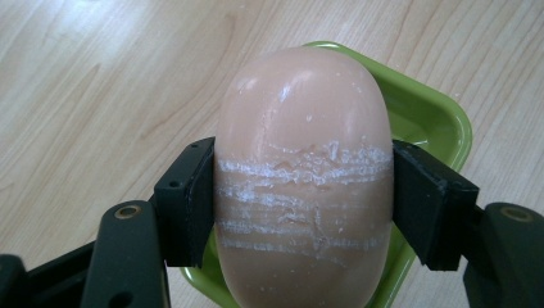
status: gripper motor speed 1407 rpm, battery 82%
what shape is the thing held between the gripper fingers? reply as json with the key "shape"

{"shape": "oval"}

what depth is the soap seen at (300, 173) at
Report lengths in centimetres.

About 7.2 cm.

The surface at (77, 122) or the surface at (470, 177): which one is nearer the camera?

The surface at (470, 177).

From the camera, how far is the surface at (388, 12) in centimetres?

About 17.3 cm.

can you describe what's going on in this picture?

a black gripper is holding a smooth, pinkish tan object with whitish scuffed bands across it. under it is a green dish sitting on a light wood-grain surface.

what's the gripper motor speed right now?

the gripper motor speed is 1407 rpm.

How far off is the surface at (148, 214) from whoever took this picture in centimetres?

About 6.5 cm.

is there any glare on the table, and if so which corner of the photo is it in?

yes, top left

